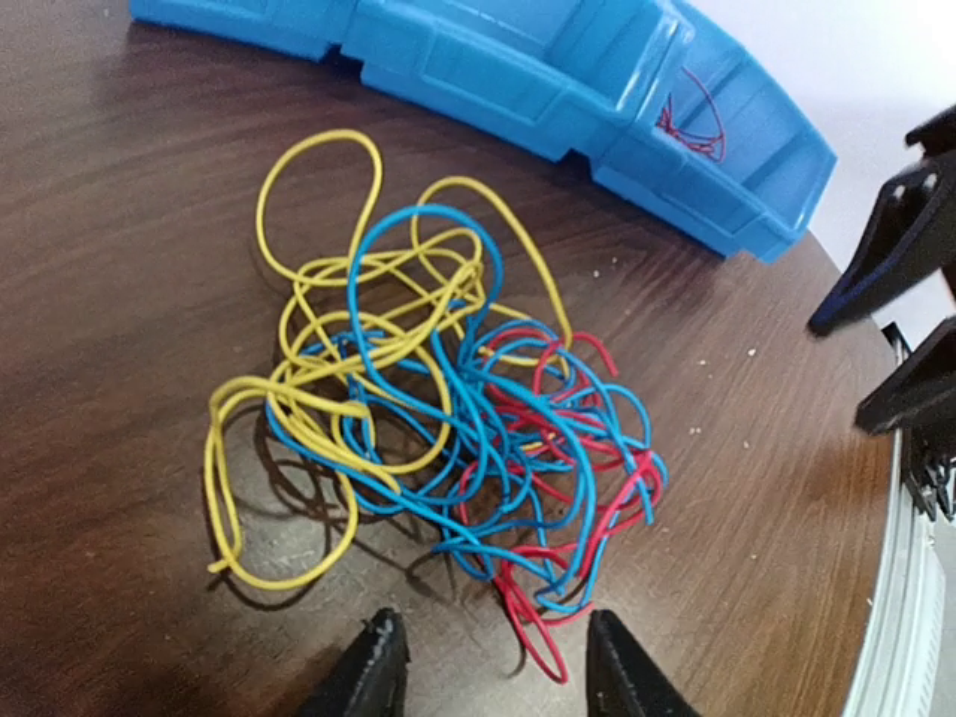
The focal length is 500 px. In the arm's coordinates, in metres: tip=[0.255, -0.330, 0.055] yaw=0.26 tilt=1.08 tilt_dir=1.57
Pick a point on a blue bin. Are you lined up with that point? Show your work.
Blue bin: pixel (559, 78)
Going straight down, the gripper lands at: (424, 643)
Gap right in the picture ≈ 0.026 m
Gap up in the picture ≈ 0.242 m
Picture right, in the arm's axes = (cos(yaw), sin(yaw)) = (cos(0.26), sin(0.26)) = (0.966, 0.257)
Picture up, in the arm's axes = (-sin(yaw), cos(yaw)) = (-0.257, 0.966)
Move = gap right · picture right + gap up · picture up = 0.026 · (0.966, 0.257) + 0.242 · (-0.257, 0.966) = (-0.037, 0.240) m
Target = tip + move = (0.255, -0.330) + (-0.037, 0.240) = (0.218, -0.090) m
Length of the move = √((-0.037)² + 0.240²) = 0.243 m
Lined up (within 0.02 m)? 0.243 ≥ 0.02, so no
